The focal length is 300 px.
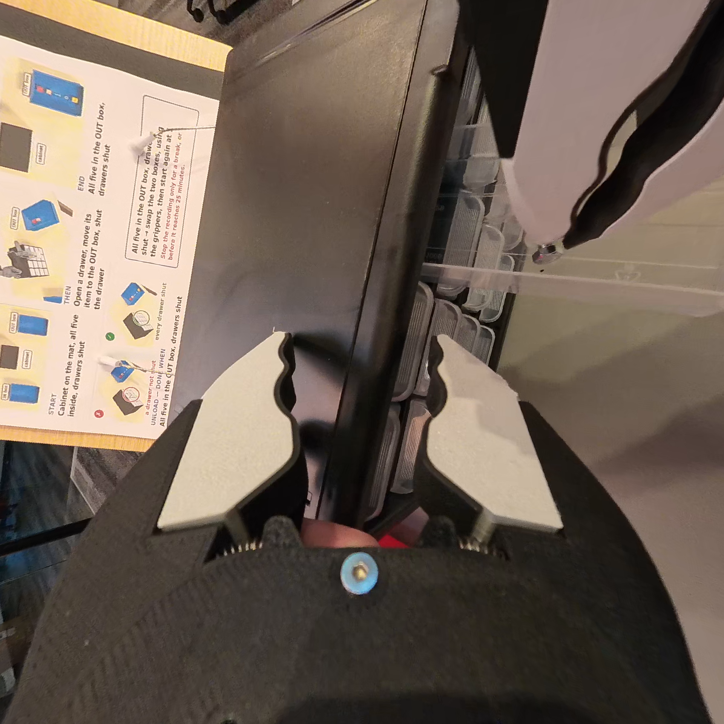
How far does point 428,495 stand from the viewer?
0.072 m

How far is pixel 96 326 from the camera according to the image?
24.3 centimetres

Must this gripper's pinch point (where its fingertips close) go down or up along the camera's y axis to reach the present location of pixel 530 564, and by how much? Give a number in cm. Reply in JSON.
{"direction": "down", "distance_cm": 4.6}

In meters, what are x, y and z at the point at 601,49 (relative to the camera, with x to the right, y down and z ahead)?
(0.046, -0.060, 0.058)

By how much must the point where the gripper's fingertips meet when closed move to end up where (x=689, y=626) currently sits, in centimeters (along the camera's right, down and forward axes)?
(22.8, 19.5, 6.9)

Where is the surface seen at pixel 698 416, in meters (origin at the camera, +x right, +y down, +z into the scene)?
(0.237, 0.039, 0.214)

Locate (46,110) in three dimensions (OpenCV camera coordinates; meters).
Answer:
(-0.235, -0.187, 0.226)

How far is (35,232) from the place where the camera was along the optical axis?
231mm

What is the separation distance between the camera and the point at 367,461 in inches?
4.87

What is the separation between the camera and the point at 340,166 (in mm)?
129

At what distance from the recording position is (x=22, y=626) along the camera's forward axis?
12.229 feet

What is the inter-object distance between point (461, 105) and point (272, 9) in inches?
97.86

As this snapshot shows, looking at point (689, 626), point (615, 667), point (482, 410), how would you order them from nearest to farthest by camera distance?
1. point (615, 667)
2. point (482, 410)
3. point (689, 626)

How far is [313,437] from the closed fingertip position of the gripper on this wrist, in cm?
4.9

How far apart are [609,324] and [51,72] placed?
46.7 centimetres

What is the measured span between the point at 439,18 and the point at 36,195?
29.9 cm

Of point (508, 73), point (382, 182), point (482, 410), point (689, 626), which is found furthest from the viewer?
point (689, 626)

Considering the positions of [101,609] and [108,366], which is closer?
[101,609]

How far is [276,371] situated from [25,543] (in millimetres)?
1778

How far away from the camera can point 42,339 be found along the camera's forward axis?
237 millimetres

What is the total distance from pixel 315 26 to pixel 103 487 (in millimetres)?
3673

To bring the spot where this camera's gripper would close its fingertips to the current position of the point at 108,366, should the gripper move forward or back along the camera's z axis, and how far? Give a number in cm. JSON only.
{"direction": "forward", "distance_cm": 10.5}

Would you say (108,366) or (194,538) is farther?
(108,366)

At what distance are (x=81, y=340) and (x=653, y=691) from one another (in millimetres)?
337

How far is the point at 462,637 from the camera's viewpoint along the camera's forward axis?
0.139ft

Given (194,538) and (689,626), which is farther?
(689,626)

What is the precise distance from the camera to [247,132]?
17.1cm
